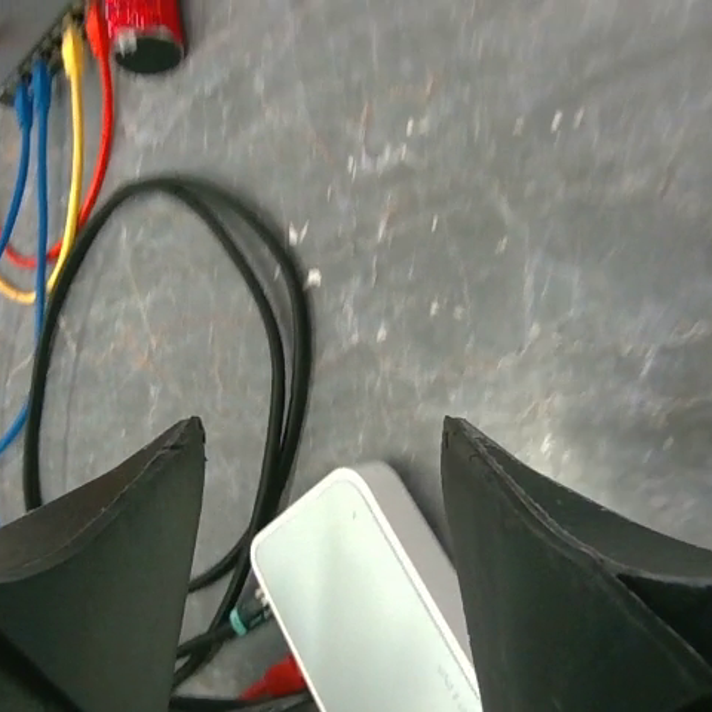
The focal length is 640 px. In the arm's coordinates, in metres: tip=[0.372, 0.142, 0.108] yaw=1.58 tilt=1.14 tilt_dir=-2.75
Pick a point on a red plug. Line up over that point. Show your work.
Red plug: at (281, 683)
Going straight down, the gripper lands at: (500, 433)
Error right in the image ≈ -0.095 m
Error up in the image ≈ -0.103 m
Image right, in the arm's axes = (cos(yaw), sin(yaw)) = (cos(1.58), sin(1.58)) = (-0.009, 1.000)
Image up, in the arm's axes = (-sin(yaw), cos(yaw)) = (-1.000, -0.009)
Move = error right × image right + error up × image up = -0.095 × (-0.009, 1.000) + (-0.103) × (-1.000, -0.009) = (0.104, -0.094) m
Target = tip + move = (0.372, 0.142) + (0.104, -0.094) = (0.476, 0.048) m
Distance to move = √(0.104² + (-0.094)²) = 0.140 m
Already lined up (within 0.02 m)? 0.140 ≥ 0.02, so no
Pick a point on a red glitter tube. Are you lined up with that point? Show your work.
Red glitter tube: at (157, 55)
Going straight down, the gripper lands at: (500, 433)
Error right in the image ≈ -0.180 m
Error up in the image ≈ 0.204 m
Image right, in the arm's axes = (cos(yaw), sin(yaw)) = (cos(1.58), sin(1.58)) = (-0.009, 1.000)
Image up, in the arm's axes = (-sin(yaw), cos(yaw)) = (-1.000, -0.009)
Move = error right × image right + error up × image up = -0.180 × (-0.009, 1.000) + 0.204 × (-1.000, -0.009) = (-0.202, -0.182) m
Target = tip + move = (0.372, 0.142) + (-0.202, -0.182) = (0.170, -0.040) m
Distance to move = √((-0.202)² + (-0.182)²) = 0.272 m
Lined up (within 0.02 m)? 0.272 ≥ 0.02, so no
